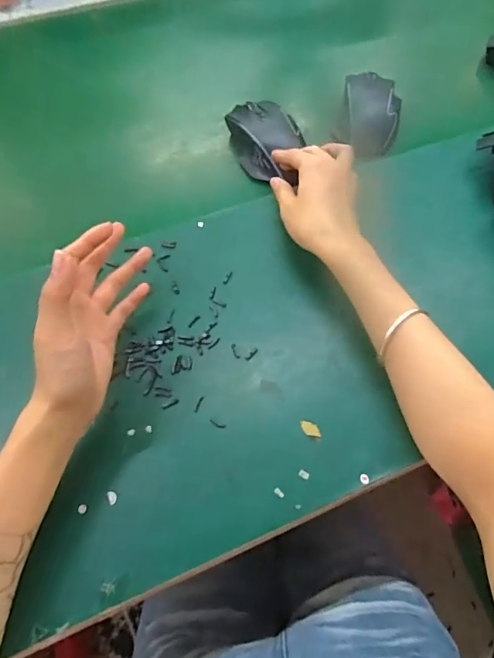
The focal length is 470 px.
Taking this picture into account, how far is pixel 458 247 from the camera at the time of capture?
0.47 metres

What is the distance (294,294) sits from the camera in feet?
1.45

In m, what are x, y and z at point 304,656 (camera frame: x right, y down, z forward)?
(0.055, 0.299, 0.436)

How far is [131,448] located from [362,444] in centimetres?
18.7

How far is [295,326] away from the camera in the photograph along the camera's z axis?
16.89 inches

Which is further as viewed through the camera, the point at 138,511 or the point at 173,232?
the point at 173,232

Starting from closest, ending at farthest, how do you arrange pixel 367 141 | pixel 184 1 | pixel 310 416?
pixel 310 416, pixel 367 141, pixel 184 1

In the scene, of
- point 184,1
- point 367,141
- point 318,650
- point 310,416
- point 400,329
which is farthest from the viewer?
point 184,1

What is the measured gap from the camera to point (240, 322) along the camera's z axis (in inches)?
17.06

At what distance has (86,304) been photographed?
390 mm

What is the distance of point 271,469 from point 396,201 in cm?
31.9

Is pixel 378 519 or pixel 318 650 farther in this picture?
pixel 378 519

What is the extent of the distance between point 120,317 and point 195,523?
0.18 m

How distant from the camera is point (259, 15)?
0.73m

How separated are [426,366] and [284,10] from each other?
66.7 centimetres

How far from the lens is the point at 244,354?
0.42 m

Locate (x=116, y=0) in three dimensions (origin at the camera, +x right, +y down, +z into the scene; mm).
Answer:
(-176, -455, 664)

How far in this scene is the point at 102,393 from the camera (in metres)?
0.37

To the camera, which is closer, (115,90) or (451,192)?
(451,192)

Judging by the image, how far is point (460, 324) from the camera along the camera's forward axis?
17.59 inches

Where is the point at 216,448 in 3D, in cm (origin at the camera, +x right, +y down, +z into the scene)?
(-2.2, 9.7, 39.2)

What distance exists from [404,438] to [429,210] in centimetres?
25.7

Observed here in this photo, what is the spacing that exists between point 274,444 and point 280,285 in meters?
0.15
